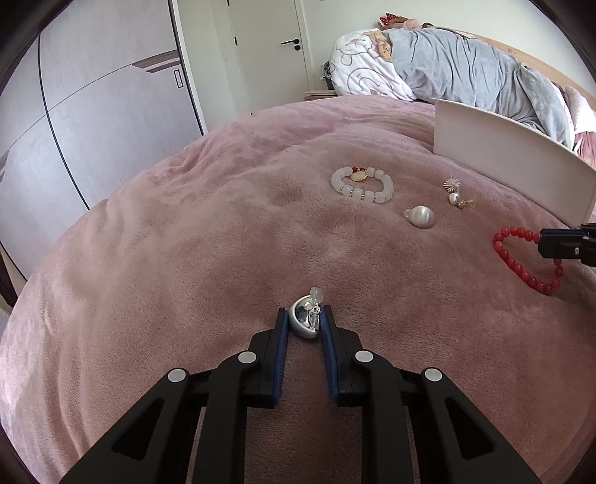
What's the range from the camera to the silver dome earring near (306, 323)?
4.4 inches.
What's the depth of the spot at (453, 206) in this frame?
7.2 inches.
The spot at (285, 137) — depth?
11.9 inches.
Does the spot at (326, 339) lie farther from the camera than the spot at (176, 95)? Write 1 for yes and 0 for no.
0
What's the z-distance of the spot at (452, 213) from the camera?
6.9 inches.
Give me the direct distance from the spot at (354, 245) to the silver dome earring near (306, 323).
2.7 inches.
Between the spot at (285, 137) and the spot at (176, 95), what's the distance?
53.6 inches.
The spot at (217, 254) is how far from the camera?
6.2 inches.
